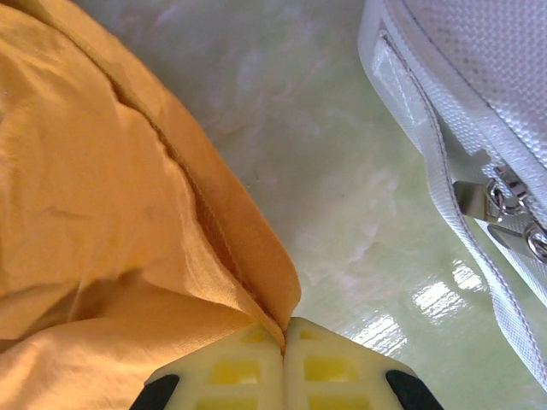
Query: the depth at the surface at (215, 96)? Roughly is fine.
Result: Roughly 7 inches
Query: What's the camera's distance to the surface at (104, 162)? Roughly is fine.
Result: Roughly 8 inches
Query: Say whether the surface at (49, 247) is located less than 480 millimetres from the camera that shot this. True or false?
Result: True
